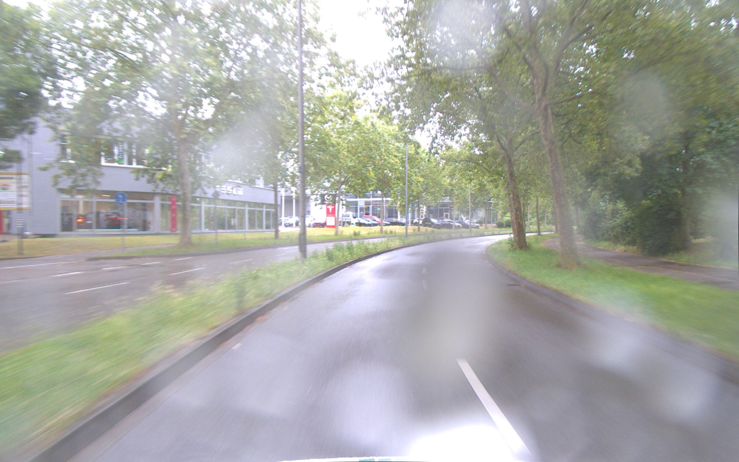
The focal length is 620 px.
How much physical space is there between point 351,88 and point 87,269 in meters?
11.2

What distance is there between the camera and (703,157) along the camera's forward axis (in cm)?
2716

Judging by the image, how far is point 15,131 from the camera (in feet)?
99.6

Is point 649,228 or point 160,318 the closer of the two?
point 160,318

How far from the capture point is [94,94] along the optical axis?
2792cm

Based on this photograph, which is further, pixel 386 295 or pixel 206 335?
pixel 386 295

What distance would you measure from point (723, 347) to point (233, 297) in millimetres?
7213

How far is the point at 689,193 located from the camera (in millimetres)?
29999

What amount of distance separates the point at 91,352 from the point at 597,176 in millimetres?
29185

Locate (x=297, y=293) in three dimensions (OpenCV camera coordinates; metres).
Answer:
(-1.71, 1.39, 13.64)

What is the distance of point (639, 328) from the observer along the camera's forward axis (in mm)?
9631

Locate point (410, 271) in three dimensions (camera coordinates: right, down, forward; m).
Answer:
(1.21, 1.45, 21.61)

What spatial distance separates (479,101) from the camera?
1237 inches

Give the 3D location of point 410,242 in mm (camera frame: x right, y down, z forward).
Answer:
(2812, 1177, 49560)

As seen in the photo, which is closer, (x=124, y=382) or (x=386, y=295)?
(x=124, y=382)

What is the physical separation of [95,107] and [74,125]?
26.4ft

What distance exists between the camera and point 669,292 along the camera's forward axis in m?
12.8

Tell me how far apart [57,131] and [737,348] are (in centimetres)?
3474

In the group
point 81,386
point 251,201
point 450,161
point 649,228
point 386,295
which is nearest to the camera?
point 81,386

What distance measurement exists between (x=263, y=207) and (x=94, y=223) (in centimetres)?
2664

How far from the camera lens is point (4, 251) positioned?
27.6m

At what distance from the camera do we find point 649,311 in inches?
388

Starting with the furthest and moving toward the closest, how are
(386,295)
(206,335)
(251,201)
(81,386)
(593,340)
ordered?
1. (251,201)
2. (386,295)
3. (593,340)
4. (206,335)
5. (81,386)
